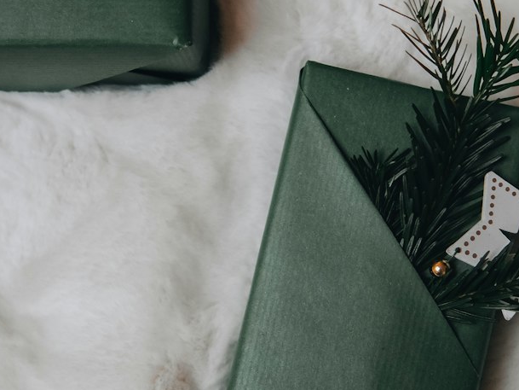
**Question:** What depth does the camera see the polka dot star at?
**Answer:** 385 millimeters

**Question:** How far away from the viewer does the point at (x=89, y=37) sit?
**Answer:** 358 millimeters

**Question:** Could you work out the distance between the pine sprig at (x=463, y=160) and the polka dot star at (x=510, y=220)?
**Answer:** 27 millimeters

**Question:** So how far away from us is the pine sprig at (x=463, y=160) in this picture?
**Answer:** 382 millimeters

